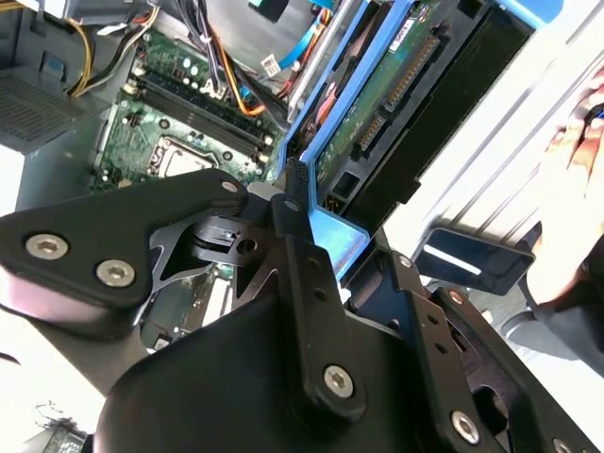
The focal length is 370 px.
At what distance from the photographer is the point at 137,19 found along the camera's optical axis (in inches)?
13.03

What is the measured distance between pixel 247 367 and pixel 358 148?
0.084 metres

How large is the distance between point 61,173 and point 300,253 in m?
0.356

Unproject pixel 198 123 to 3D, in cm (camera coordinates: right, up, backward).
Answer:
(-10.9, 10.8, -39.7)

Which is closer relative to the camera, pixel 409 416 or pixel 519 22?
pixel 409 416

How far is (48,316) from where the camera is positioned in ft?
0.205

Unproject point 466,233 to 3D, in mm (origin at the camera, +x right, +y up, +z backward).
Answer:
(217, -12, -487)

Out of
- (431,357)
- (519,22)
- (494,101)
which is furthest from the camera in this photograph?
(494,101)

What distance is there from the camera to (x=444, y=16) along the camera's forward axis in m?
0.107

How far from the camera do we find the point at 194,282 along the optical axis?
0.476m

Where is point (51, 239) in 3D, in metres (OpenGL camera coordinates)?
(-0.045, -0.003, -0.067)

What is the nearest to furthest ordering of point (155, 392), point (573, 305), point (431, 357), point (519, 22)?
point (155, 392) → point (431, 357) → point (519, 22) → point (573, 305)

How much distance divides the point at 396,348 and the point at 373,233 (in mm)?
54

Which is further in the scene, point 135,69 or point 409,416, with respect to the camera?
point 135,69

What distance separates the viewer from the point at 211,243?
0.109m

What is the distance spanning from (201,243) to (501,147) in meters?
0.432

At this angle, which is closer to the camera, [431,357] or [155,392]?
[155,392]

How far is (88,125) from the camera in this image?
0.363 meters

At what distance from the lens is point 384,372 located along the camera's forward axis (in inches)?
3.11

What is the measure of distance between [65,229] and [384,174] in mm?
94

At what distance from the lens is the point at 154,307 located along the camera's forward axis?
40.4 cm

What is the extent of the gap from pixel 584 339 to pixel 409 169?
64.7 cm

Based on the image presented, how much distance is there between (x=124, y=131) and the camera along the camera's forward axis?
40.8 cm
